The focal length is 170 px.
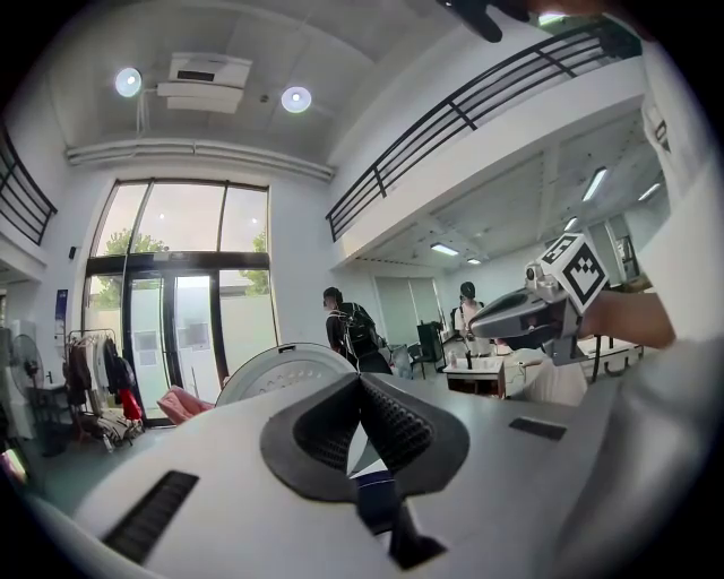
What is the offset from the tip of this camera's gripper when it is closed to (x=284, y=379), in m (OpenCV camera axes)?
(-0.121, 0.089, 0.130)

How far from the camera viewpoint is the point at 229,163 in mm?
2515

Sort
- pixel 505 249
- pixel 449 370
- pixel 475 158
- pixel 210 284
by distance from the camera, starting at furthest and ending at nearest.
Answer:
pixel 505 249 > pixel 210 284 > pixel 449 370 > pixel 475 158

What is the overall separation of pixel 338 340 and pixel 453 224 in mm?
2894

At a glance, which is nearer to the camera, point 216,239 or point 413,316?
point 216,239

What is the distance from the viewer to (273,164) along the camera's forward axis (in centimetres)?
291.2

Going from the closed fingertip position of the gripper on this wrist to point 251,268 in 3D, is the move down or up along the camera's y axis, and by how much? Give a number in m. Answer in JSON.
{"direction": "up", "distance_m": 0.431}

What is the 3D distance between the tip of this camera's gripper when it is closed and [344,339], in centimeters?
141.2

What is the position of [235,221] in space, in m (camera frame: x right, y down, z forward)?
(-2.317, -1.325, 2.759)

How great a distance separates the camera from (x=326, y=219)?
3703 millimetres

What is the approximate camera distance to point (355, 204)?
9.747 feet

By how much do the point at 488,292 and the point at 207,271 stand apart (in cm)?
730.7

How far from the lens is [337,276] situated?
352.6 centimetres

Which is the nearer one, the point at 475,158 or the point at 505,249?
the point at 475,158

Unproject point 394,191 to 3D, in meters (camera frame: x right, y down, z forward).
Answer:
(0.507, -1.314, 2.070)

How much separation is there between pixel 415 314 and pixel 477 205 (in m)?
3.302

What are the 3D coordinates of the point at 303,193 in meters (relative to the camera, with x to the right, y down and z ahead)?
(-1.208, -2.210, 3.539)

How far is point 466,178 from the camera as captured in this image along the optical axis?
1366mm

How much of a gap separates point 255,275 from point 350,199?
7.572ft

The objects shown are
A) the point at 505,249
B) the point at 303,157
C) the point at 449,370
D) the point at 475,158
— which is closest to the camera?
the point at 475,158

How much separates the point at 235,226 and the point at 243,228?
159 millimetres

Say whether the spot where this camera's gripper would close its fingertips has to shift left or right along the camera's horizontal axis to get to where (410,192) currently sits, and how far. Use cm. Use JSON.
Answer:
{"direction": "right", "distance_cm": 65.7}

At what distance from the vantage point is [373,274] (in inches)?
164.04

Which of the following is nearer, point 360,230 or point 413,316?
point 360,230

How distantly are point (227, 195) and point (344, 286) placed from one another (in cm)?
313.3

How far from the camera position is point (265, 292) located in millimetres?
2857

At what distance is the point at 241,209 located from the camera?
9.413 feet
